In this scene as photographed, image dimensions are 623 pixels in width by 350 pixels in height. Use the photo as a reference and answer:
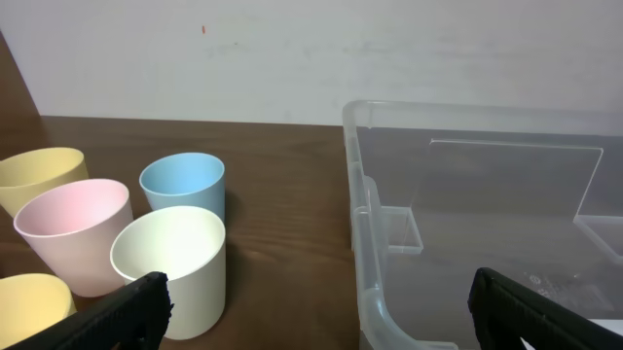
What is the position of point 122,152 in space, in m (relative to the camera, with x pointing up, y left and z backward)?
(0.038, 0.307, -0.503)

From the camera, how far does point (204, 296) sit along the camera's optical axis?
227 mm

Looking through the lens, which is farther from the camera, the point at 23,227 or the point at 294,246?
the point at 294,246

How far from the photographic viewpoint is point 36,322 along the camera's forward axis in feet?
0.680

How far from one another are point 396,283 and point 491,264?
0.106 metres

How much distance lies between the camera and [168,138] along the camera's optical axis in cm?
54.7

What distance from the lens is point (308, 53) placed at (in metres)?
0.527

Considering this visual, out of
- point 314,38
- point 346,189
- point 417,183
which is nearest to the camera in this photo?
point 417,183

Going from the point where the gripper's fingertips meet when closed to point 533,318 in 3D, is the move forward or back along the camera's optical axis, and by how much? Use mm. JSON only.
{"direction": "back", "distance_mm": 27}

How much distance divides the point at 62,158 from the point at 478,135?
17.38 inches

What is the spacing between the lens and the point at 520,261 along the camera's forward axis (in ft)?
1.068

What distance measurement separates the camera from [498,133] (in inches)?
13.17

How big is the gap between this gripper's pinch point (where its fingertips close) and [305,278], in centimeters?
21.7

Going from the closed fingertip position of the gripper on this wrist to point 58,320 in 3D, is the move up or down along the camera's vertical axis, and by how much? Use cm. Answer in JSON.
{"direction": "down", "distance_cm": 6.1}

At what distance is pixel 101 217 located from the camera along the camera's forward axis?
29.6cm

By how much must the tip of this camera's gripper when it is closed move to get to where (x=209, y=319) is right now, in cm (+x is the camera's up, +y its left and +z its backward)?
(-8.0, 8.1, -15.3)

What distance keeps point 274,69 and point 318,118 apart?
117mm

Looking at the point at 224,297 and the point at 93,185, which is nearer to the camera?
the point at 224,297

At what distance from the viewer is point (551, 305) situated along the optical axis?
6.9 cm

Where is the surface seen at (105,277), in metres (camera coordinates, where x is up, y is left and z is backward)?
(-0.087, 0.178, -0.267)

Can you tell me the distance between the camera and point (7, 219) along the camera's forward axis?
1.178ft

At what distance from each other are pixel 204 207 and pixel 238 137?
28.2 cm

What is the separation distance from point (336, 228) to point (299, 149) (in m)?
0.201

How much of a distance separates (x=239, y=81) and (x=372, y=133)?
1.057 ft

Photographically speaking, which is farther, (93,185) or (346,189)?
(346,189)

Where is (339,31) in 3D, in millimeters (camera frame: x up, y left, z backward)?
(232, -41, -506)

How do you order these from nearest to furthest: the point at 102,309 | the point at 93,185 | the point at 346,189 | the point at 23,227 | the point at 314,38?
the point at 102,309 < the point at 23,227 < the point at 93,185 < the point at 346,189 < the point at 314,38
